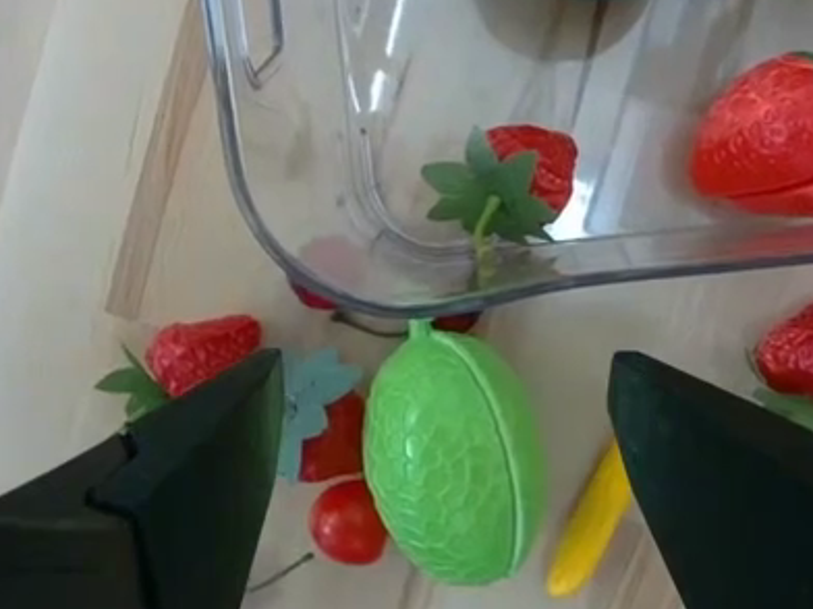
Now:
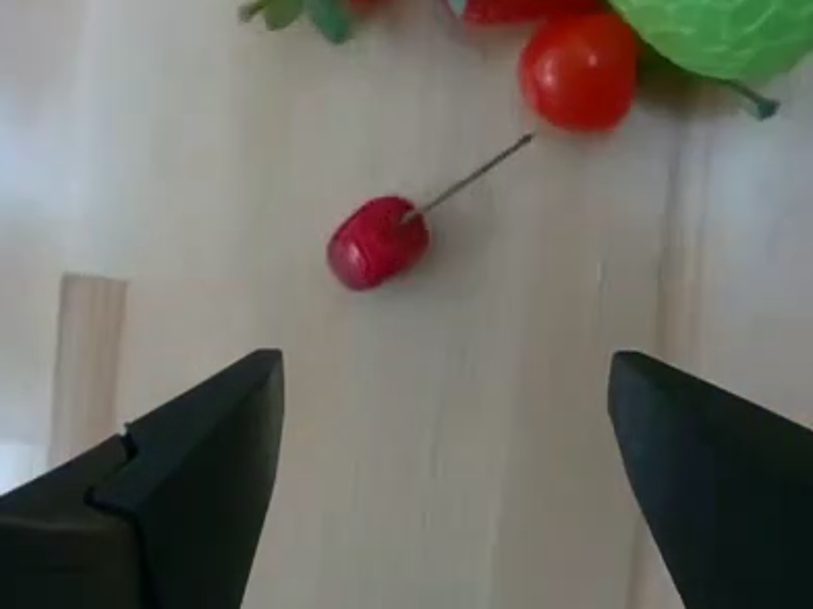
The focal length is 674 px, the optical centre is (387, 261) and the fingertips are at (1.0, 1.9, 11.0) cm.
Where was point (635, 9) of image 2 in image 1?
[382, 499]
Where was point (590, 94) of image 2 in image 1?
[352, 545]
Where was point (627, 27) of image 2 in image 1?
[375, 510]
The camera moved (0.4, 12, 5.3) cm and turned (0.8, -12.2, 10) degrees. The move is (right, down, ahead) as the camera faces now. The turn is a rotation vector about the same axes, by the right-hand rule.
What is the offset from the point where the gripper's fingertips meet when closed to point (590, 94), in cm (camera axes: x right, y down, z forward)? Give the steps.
Same point in image 1: (352, 545)
Lens distortion: small
With the camera's turn undone = (352, 545) rotated by (-0.8, 12.2, -10) degrees = (548, 551)
Shift in y = 551 - 94 = 457 px
Pixels from centre = 551 - 261 = 290 px
Depth = (focal length * move down - pixels from centre * move ahead) / shift = (674 * 12 - 290 * 5.3) / 457 = (8088 - 1537) / 457 = 6551 / 457 = 14.3 cm
Right of the camera = (x - centre x) * depth / focal length = (590 - 387) * 14.3 / 674 = 4.3 cm
Down from the camera = (y - centre y) * depth / focal length = (94 - 261) * 14.3 / 674 = -3.5 cm
Offset = (right, down, depth) - fingertips = (4.3, -3.5, 14.3) - (1.0, 1.9, 11.0) = (3.3, -5.4, 3.3) cm
If I closed now, would that point be between the fingertips? no
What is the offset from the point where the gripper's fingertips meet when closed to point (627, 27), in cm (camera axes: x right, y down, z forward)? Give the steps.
Same point in image 1: (375, 510)
Lens distortion: small
With the camera's turn undone = (375, 510) rotated by (-0.8, 12.2, -10) degrees = (566, 513)
Shift in y = 513 - 27 = 486 px
Pixels from centre = 513 - 261 = 252 px
Depth = (focal length * move down - pixels from centre * move ahead) / shift = (674 * 12 - 252 * 5.3) / 486 = (8088 - 1335.6) / 486 = 6752.4 / 486 = 13.9 cm
Right of the camera = (x - centre x) * depth / focal length = (627 - 387) * 13.9 / 674 = 4.9 cm
Down from the camera = (y - centre y) * depth / focal length = (27 - 261) * 13.9 / 674 = -4.8 cm
Offset = (right, down, depth) - fingertips = (4.9, -4.8, 13.9) - (1.0, 1.9, 11.0) = (3.9, -6.7, 2.9) cm
If I closed now, would that point be between the fingertips? no
